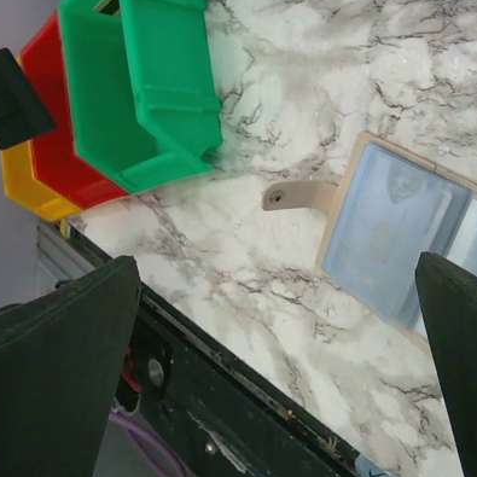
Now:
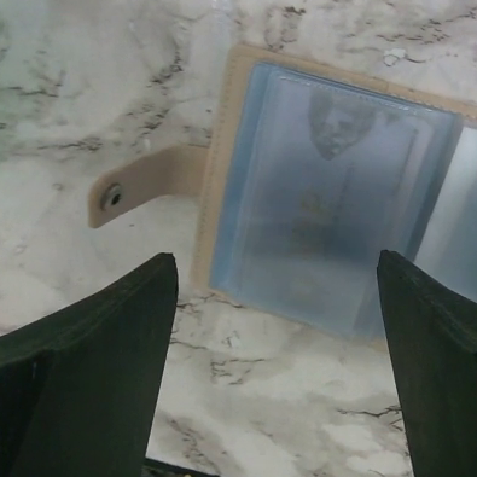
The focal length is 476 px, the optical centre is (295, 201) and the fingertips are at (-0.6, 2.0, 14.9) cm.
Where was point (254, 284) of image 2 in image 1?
[345, 274]
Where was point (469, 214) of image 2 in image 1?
[471, 255]
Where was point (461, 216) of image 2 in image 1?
[466, 256]
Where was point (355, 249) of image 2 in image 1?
[402, 263]
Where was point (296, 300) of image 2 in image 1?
[366, 290]
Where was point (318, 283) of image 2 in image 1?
[379, 282]
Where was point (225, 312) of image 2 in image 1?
[329, 290]
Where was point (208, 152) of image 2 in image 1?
[337, 188]
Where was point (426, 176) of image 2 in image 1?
[448, 226]
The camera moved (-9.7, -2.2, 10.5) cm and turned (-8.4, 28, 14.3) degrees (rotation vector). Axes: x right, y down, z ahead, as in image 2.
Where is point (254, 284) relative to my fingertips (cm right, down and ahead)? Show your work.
Match in image 1: (345, 274)
Lens distortion: small
With the camera's turn undone = (345, 274) rotated by (8.4, -28, -14.3) degrees = (115, 221)
Parallax in x = 115 - 254 = -139 px
Pixels from centre = 115 - 295 = -180 px
Depth = (focal length * move right - pixels from centre * move ahead) / parallax = (476 * (-9.7) - (-180) * 10.5) / (-139) = (-4617.2 - (-1890)) / (-139) = -2727.2 / (-139) = 19.6 cm
Right of the camera = (x - centre x) * depth / focal length = (254 - 295) * 19.6 / 476 = -1.7 cm
Down from the camera = (y - centre y) * depth / focal length = (284 - 201) * 19.6 / 476 = 3.4 cm
Offset = (right, down, depth) - fingertips = (-1.7, 3.4, 19.6) - (-0.6, 2.0, 14.9) = (-1.1, 1.4, 4.7) cm
Would the fingertips close on that exact spot? no
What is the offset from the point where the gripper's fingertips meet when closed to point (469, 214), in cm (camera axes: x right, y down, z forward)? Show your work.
Match in image 1: (471, 255)
Lens distortion: small
With the camera's turn undone = (471, 255) rotated by (8.4, -28, -14.3) degrees = (231, 169)
Parallax in x = 231 - 469 = -238 px
Pixels from centre = 231 - 295 = -64 px
Depth = (focal length * move right - pixels from centre * move ahead) / parallax = (476 * (-9.7) - (-64) * 10.5) / (-238) = (-4617.2 - (-672)) / (-238) = -3945.2 / (-238) = 16.6 cm
Right of the camera = (x - centre x) * depth / focal length = (469 - 295) * 16.6 / 476 = 6.1 cm
Down from the camera = (y - centre y) * depth / focal length = (214 - 201) * 16.6 / 476 = 0.5 cm
Offset = (right, down, depth) - fingertips = (6.1, 0.5, 16.6) - (-0.6, 2.0, 14.9) = (6.7, -1.5, 1.7) cm
Would the fingertips close on that exact spot? no
